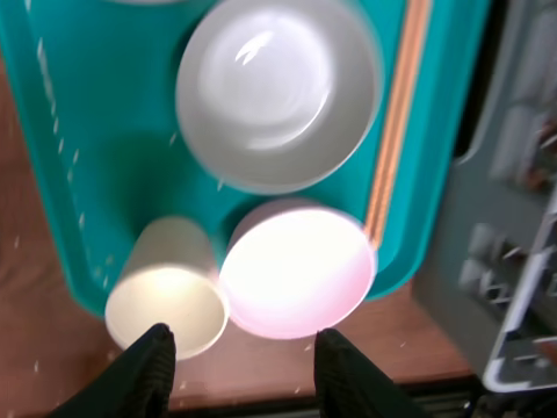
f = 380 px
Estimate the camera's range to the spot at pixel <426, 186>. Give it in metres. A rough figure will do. 0.32 m
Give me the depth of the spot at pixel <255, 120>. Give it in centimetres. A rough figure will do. 27 cm
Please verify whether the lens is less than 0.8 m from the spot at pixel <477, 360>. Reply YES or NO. YES
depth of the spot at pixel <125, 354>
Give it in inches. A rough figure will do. 3 in
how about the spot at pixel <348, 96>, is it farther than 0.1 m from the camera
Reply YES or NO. YES
